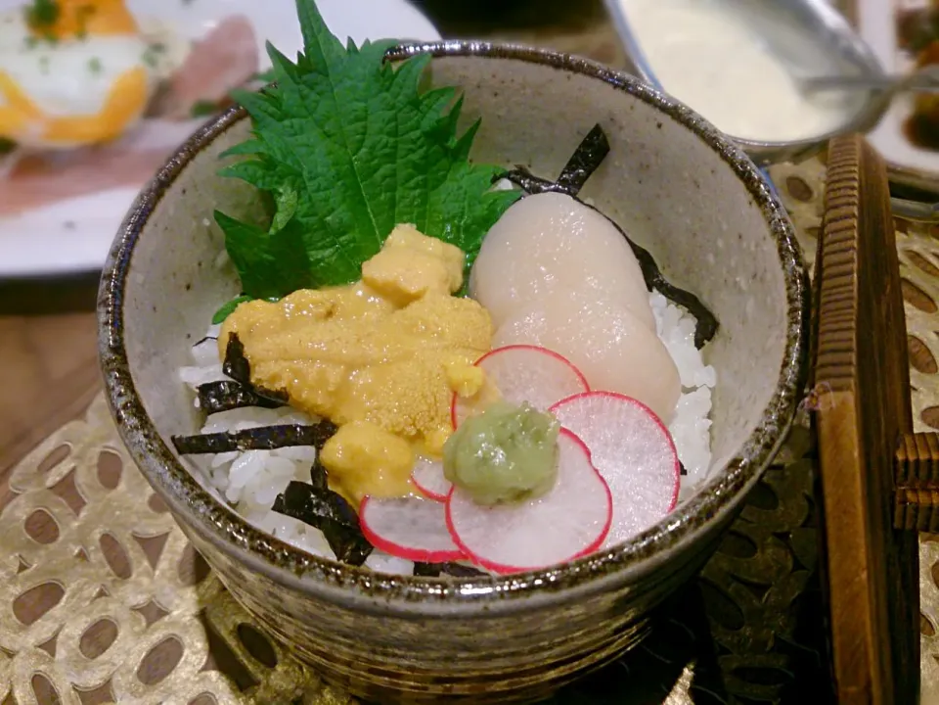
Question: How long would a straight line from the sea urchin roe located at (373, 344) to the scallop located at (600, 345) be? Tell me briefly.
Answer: That's roughly 4.3 centimetres.

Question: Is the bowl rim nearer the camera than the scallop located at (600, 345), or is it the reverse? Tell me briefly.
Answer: The closer one is the bowl rim.

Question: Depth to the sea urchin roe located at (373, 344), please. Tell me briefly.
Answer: Looks like 24.4 centimetres.

